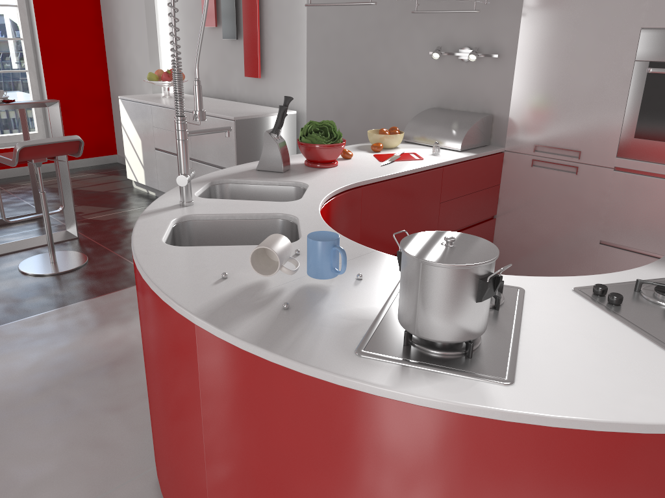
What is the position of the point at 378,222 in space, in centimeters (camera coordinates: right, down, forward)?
(21, -12, 260)

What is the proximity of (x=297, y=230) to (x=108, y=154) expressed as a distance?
5.43 m

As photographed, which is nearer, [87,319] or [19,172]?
[87,319]

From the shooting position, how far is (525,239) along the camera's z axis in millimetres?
3297

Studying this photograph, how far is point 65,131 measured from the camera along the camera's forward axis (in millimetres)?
6261

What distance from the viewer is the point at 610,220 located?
9.62 feet

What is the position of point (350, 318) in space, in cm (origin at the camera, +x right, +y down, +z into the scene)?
(4, 15, 126)

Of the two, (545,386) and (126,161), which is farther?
(126,161)

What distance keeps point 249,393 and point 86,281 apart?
8.95ft

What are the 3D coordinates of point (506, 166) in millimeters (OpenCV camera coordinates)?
(987, -470, 3271)

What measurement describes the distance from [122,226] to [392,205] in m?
2.72

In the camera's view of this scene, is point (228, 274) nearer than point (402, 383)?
No

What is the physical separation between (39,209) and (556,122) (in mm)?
3958

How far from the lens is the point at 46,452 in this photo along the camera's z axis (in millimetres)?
2117

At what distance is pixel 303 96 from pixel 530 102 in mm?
2042

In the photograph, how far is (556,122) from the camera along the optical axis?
9.88ft

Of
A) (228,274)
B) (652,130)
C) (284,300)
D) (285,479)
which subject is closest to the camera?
(285,479)

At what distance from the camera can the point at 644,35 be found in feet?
8.63

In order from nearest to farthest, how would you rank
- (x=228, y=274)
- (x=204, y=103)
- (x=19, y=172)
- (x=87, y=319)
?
(x=228, y=274) → (x=87, y=319) → (x=204, y=103) → (x=19, y=172)

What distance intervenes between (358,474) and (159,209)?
4.07ft

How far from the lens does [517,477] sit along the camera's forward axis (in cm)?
100

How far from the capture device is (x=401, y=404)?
102 cm

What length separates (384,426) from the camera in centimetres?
104
